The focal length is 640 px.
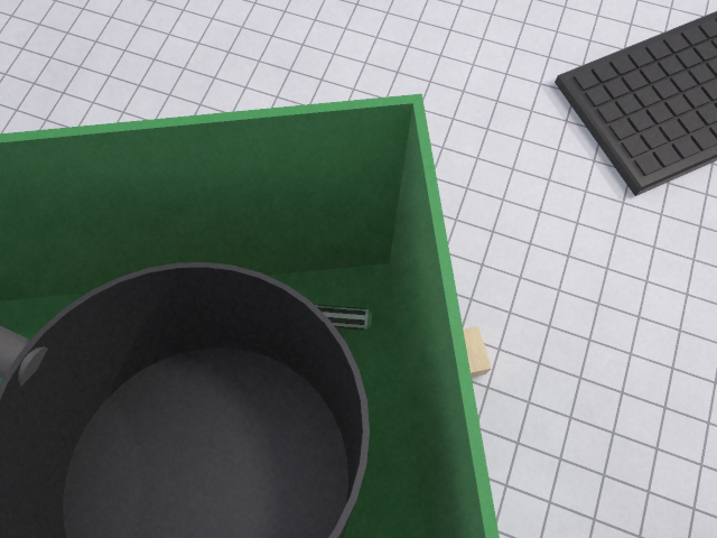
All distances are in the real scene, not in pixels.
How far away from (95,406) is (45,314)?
0.175 metres

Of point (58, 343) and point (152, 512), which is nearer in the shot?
point (58, 343)

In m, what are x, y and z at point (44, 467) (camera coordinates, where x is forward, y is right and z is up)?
(0.324, -0.163, -0.103)

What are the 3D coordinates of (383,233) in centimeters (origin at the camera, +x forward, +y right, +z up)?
(46.8, 1.8, 2.6)

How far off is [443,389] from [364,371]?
0.181 m

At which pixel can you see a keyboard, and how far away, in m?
(695, 91), 0.572 m

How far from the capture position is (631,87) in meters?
0.573

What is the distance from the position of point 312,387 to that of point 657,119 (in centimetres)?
39.0

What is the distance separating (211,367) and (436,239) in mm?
175

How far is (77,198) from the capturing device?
372 millimetres

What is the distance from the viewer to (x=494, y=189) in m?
0.554

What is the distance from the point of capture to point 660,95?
57.2 cm

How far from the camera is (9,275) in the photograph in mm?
463

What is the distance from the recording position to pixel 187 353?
15.54 inches

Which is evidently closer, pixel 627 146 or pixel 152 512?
pixel 152 512

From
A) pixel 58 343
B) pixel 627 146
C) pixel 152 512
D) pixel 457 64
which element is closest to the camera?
pixel 58 343

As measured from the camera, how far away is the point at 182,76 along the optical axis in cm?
59.5

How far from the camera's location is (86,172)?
0.346 meters
